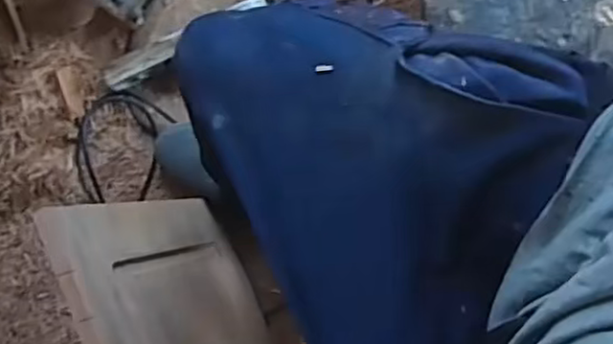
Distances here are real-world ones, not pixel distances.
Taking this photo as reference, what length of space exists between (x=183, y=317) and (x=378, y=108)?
0.487 metres

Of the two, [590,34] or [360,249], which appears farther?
[590,34]

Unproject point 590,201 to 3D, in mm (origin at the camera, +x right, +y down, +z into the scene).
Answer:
(181, 19, 406)

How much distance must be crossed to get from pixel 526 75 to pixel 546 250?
0.375ft

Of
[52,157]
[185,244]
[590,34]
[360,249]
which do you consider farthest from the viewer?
[52,157]

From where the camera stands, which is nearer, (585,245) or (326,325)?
(585,245)

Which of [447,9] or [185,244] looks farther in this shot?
[185,244]

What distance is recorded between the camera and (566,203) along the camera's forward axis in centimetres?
41.5

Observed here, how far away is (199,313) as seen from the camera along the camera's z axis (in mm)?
875

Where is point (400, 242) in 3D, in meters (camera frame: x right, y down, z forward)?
(0.068, 0.051, 0.462)

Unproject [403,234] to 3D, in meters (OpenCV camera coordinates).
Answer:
(0.069, 0.045, 0.461)

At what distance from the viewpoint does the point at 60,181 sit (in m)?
1.095

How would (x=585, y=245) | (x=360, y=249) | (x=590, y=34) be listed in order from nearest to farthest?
(x=585, y=245) → (x=360, y=249) → (x=590, y=34)

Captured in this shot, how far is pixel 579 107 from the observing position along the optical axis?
40.9 centimetres

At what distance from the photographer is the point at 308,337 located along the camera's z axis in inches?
19.86

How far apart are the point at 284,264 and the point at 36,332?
74.6 cm

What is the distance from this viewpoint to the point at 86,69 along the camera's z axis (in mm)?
1106

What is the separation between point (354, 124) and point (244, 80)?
96mm

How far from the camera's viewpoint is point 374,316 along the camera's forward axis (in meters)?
0.474

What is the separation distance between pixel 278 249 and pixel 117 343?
0.277 metres

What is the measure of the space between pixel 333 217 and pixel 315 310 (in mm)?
77

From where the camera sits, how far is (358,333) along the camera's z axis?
0.479 m

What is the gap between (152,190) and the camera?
109.0 cm
